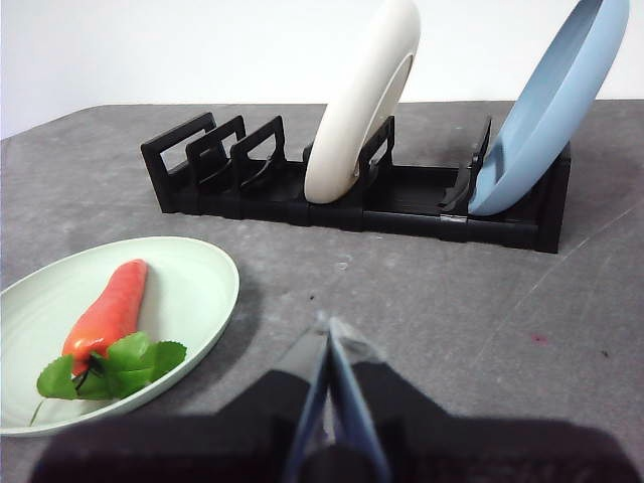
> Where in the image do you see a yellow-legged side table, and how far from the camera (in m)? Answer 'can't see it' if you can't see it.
can't see it
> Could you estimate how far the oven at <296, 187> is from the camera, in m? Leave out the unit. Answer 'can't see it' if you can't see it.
can't see it
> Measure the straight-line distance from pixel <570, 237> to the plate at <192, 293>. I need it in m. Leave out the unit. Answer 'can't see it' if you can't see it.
0.310
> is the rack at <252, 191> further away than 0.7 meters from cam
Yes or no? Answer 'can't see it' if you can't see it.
No
